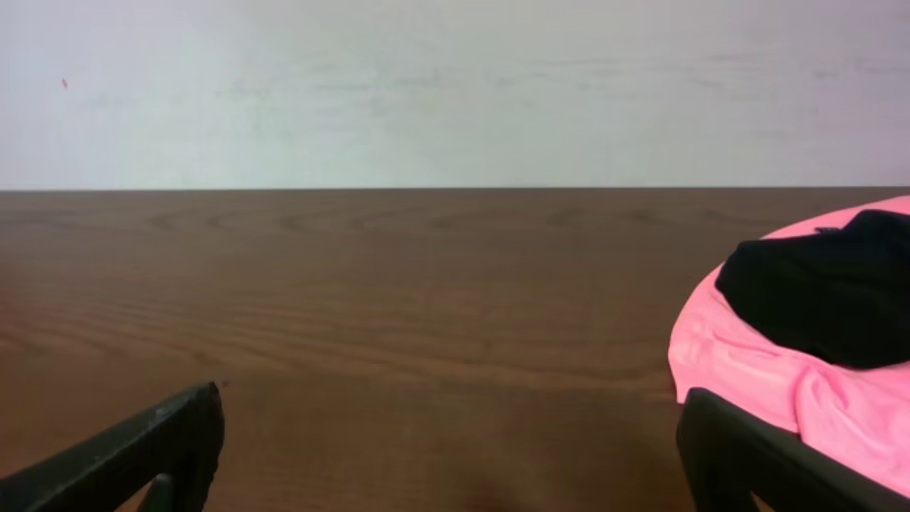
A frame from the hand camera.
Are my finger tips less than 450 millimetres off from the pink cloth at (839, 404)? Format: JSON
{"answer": true}
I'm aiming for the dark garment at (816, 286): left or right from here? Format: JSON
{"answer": "right"}
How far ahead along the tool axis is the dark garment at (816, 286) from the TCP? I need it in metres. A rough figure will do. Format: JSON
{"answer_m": 0.24}
